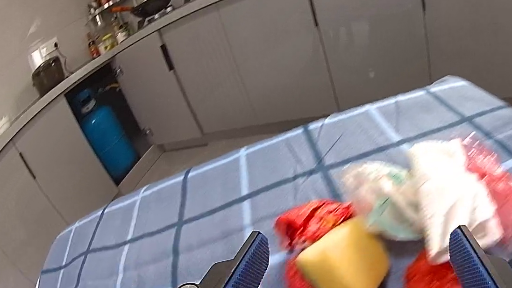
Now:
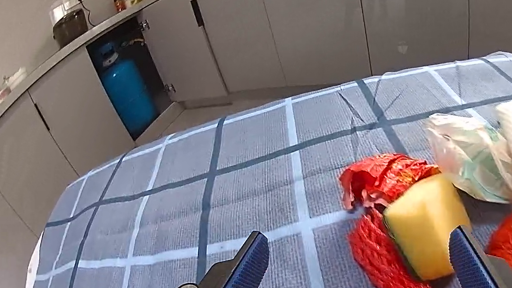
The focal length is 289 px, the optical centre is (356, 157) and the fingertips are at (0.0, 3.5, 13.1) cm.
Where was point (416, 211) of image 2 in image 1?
[319, 256]
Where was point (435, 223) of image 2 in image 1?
[338, 265]
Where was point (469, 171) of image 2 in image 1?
[375, 215]
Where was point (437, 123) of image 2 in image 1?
[352, 171]
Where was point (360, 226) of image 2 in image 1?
[290, 266]
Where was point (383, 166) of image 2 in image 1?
[306, 214]
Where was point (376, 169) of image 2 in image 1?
[300, 217]
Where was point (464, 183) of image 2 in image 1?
[373, 226]
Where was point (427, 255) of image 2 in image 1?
out of view
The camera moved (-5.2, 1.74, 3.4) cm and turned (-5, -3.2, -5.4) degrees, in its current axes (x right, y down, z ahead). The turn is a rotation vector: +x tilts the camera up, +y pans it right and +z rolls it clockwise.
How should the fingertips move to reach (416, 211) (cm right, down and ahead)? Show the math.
In image 1: (319, 256)
Lens distortion: small
With the camera's turn undone = (319, 256) rotated by (5, 3.2, 5.4) degrees = (328, 225)
Parallax in x = 328 - 416 = -88 px
Pixels from centre = 328 - 356 = -28 px
Depth = (focal length * move right - pixels from centre * move ahead) / parallax = (289 * (-5.2) - (-28) * 3.4) / (-88) = (-1502.8 - (-95.2)) / (-88) = -1407.6 / (-88) = 16.0 cm
Right of the camera ≈ 3.4 cm
Down from the camera ≈ 3.1 cm
From the fingertips = (right, down, depth) - fingertips = (3.4, 3.1, 16.0) - (0.0, 3.5, 13.1) = (3.4, -0.4, 2.9) cm
Between the fingers? no
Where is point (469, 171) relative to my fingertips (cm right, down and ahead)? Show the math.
In image 1: (375, 215)
Lens distortion: small
With the camera's turn undone = (375, 215) rotated by (5, 3.2, 5.4) degrees = (387, 192)
Parallax in x = 387 - 469 = -82 px
Pixels from centre = 387 - 356 = 31 px
Depth = (focal length * move right - pixels from centre * move ahead) / parallax = (289 * (-5.2) - 31 * 3.4) / (-82) = (-1502.8 - 105.4) / (-82) = -1608.2 / (-82) = 19.6 cm
Right of the camera ≈ 8.1 cm
Down from the camera ≈ 1.0 cm
From the fingertips = (right, down, depth) - fingertips = (8.1, 1.0, 19.6) - (0.0, 3.5, 13.1) = (8.1, -2.5, 6.5) cm
Between the fingers? no
